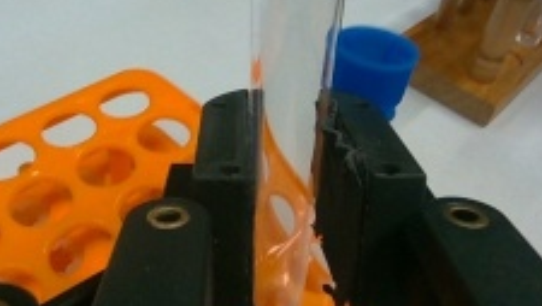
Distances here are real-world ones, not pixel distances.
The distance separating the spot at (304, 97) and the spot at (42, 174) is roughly 112mm.
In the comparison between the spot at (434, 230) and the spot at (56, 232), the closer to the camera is the spot at (434, 230).
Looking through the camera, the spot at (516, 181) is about 249mm away.
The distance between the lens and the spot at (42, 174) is 157mm.
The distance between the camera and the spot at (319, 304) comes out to 139mm.
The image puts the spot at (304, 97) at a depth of 75mm.
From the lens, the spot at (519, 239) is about 70mm away.
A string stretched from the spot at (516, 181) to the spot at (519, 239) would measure 197mm.
